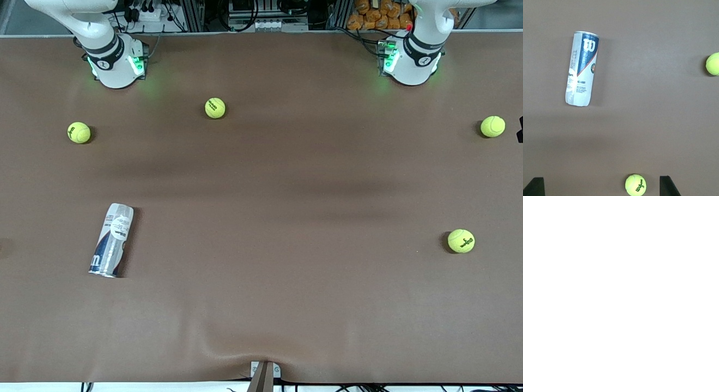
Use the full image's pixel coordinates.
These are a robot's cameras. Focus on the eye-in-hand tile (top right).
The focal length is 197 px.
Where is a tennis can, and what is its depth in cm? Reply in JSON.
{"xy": [581, 69], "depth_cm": 55.6}
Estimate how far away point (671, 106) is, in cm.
62.3
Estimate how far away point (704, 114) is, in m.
0.622
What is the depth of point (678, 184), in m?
0.660
